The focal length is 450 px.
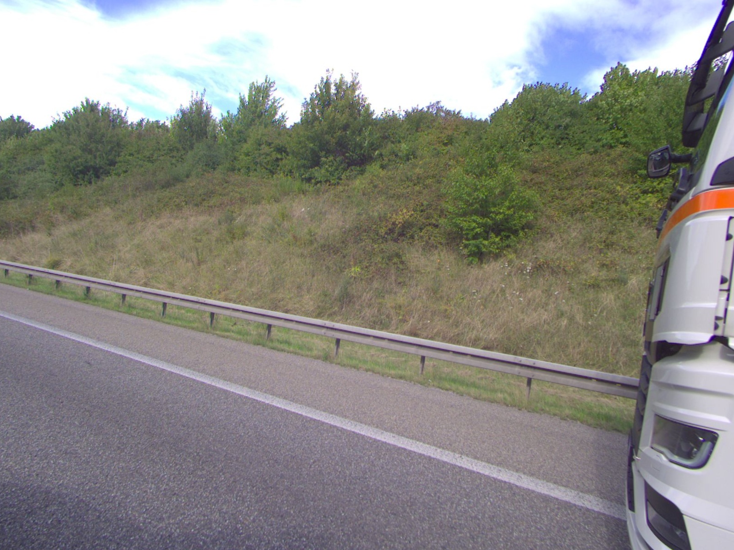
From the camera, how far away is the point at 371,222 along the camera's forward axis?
18622 millimetres

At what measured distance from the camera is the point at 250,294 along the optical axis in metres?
15.7

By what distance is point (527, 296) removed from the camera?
1335 centimetres

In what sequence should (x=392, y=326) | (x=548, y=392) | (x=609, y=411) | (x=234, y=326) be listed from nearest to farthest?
(x=609, y=411)
(x=548, y=392)
(x=392, y=326)
(x=234, y=326)

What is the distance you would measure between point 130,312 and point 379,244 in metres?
8.71

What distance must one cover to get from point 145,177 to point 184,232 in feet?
32.0

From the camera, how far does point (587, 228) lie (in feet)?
52.7

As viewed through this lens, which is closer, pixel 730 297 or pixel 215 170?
pixel 730 297

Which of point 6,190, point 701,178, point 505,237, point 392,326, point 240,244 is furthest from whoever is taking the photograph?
point 6,190

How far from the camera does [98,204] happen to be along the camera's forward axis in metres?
30.6

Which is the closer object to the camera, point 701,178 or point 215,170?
point 701,178

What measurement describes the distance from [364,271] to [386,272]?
2.84 feet

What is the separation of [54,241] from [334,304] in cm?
2009

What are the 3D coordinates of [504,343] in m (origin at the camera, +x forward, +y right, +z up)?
(11.37, 3.43, -1.67)

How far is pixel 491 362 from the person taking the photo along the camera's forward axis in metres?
7.87

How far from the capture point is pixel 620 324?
11.6 metres

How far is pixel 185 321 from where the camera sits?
12463 millimetres

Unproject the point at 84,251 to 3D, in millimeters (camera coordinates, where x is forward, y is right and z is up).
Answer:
(22666, -14320, 1123)

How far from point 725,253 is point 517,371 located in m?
6.00

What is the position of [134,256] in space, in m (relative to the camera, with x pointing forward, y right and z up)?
(21.40, -11.11, 0.86)

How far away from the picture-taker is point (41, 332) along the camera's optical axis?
7.91 m

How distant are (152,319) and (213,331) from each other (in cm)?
215
